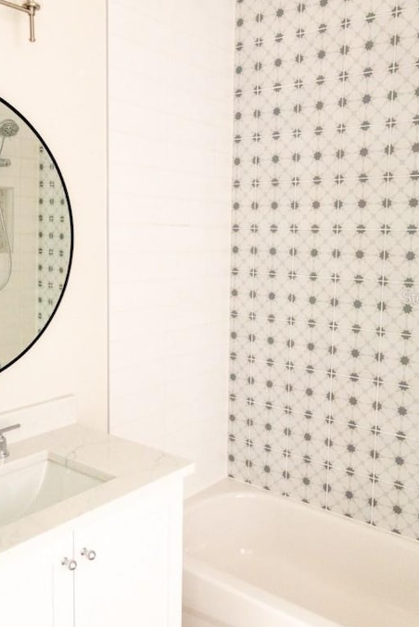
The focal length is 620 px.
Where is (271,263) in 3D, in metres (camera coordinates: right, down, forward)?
(0.26, -0.21, 2.66)

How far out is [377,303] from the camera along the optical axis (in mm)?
2372

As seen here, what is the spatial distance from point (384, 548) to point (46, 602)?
147cm

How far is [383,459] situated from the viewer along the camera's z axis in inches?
95.2

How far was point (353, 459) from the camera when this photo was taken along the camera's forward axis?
2.50 meters

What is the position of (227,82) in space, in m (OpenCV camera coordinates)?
(0.08, -1.00, 2.67)

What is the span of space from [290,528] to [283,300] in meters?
0.96

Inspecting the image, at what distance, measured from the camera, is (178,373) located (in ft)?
8.31

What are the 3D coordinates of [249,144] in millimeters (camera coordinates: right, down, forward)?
(173, -728, 2673)

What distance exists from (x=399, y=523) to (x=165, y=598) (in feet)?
3.53

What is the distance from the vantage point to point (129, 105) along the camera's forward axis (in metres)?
2.18

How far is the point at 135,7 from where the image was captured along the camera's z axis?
7.11 ft

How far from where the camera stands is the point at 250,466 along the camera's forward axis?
281 centimetres

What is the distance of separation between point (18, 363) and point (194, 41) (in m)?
1.46

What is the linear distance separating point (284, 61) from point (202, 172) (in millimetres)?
559

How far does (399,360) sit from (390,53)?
1.12m

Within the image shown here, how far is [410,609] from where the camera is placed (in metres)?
2.33

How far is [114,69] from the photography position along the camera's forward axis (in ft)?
6.91
